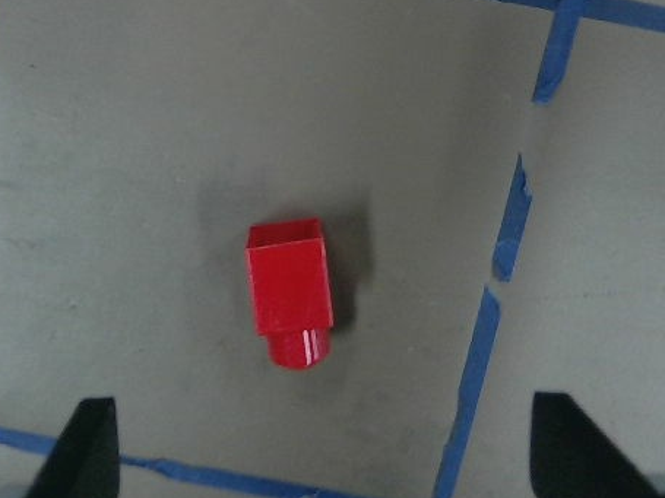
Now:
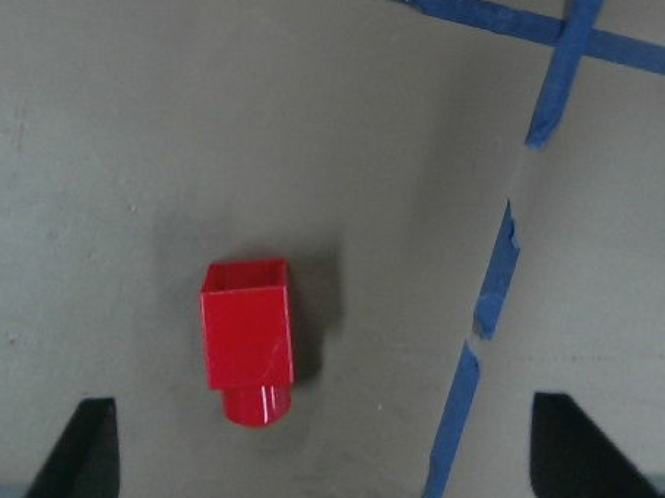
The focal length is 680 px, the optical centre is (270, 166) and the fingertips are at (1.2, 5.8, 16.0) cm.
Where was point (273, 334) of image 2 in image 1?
[312, 283]
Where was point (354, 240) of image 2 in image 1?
[381, 197]
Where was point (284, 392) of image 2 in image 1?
[324, 336]
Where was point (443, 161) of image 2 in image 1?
[458, 121]
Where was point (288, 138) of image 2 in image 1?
[317, 107]
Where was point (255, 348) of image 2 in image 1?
[296, 296]
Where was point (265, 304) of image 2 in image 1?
[304, 256]
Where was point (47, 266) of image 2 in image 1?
[102, 236]
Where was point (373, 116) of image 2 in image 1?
[393, 83]
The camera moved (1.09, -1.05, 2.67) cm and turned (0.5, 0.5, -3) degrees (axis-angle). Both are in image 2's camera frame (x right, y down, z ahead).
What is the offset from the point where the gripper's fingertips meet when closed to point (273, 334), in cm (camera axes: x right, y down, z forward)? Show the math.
Same point in image 1: (312, 283)
Lens distortion: small
With the camera's turn undone = (312, 283) rotated by (-0.5, -0.5, 3) degrees = (300, 291)
Disparity in y = 291 - 334 = -43 px
Pixels from centre = 291 - 166 = 125 px
Depth = (focal length * move down - pixels from centre * move ahead) / disparity = (680 * (-1.05) - 125 * 2.67) / (-43) = (-714 - 333.75) / (-43) = -1047.75 / (-43) = 24.4 cm
Right of the camera = (x - centre x) * depth / focal length = (273 - 270) * 24.4 / 680 = 0.1 cm
Down from the camera = (y - centre y) * depth / focal length = (334 - 166) * 24.4 / 680 = 6.0 cm
Offset = (right, down, depth) - fingertips = (0.1, 6.0, 24.4) - (1.2, 5.8, 16.0) = (-1.1, 0.2, 8.4) cm
Would the fingertips close on that exact spot? no
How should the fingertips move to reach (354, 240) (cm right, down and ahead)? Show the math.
Same point in image 1: (381, 197)
Lens distortion: small
With the camera's turn undone = (381, 197) rotated by (-0.5, -0.5, 3) degrees = (373, 209)
Disparity in y = 209 - 240 = -31 px
Pixels from centre = 209 - 166 = 43 px
Depth = (focal length * move down - pixels from centre * move ahead) / disparity = (680 * (-1.05) - 43 * 2.67) / (-31) = (-714 - 114.81) / (-31) = -828.81 / (-31) = 26.7 cm
Right of the camera = (x - centre x) * depth / focal length = (354 - 270) * 26.7 / 680 = 3.3 cm
Down from the camera = (y - centre y) * depth / focal length = (240 - 166) * 26.7 / 680 = 2.9 cm
Offset = (right, down, depth) - fingertips = (3.3, 2.9, 26.7) - (1.2, 5.8, 16.0) = (2.1, -2.9, 10.7) cm
Would the fingertips close on that exact spot? no
